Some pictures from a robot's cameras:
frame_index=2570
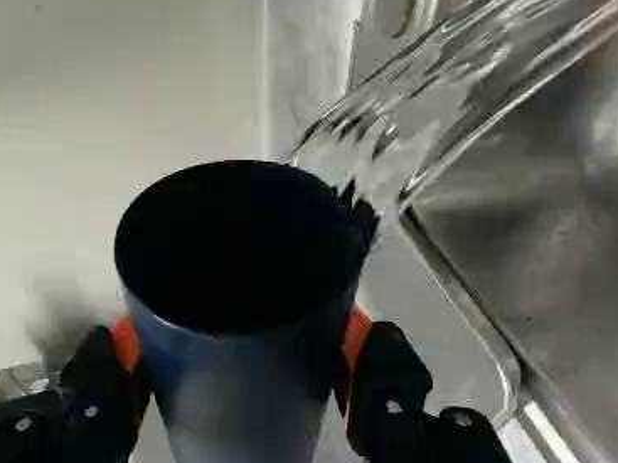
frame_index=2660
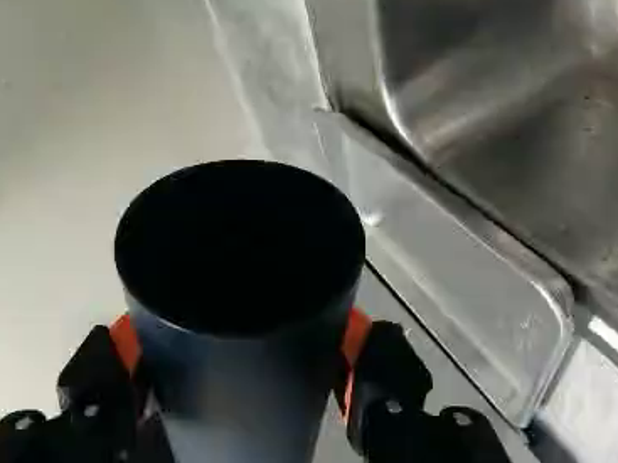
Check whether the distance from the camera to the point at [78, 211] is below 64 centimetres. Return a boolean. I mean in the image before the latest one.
true
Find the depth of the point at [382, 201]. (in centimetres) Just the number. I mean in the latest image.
51.0
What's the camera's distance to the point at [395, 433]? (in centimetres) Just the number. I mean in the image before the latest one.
12.0
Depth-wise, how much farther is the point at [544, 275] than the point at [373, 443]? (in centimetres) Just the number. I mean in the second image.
15.7
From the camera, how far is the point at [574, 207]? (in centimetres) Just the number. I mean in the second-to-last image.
38.5
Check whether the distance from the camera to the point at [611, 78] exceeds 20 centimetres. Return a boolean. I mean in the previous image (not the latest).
true
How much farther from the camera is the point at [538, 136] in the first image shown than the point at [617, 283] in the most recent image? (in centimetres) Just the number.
14.0
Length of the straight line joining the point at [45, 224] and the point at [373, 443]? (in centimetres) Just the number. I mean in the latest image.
48.0
